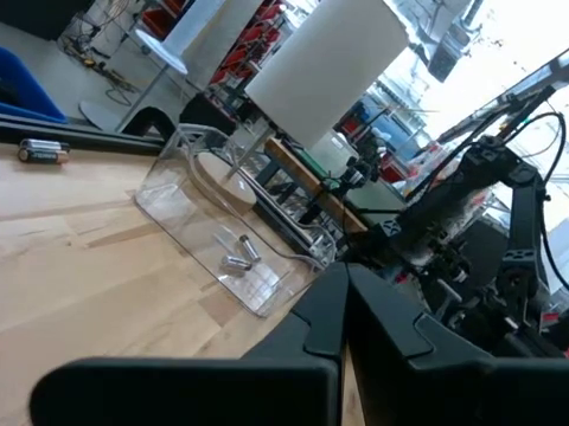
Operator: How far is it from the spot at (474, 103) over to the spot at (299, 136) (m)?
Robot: 4.476 m
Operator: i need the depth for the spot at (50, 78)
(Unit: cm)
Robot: 305.4 cm.
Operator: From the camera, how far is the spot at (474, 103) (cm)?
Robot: 435.6 cm.
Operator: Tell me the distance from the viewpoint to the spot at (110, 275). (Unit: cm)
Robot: Approximately 35.9 cm.
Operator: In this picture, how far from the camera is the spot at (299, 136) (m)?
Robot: The depth is 0.647 m.
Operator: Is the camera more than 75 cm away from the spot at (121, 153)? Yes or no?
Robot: no
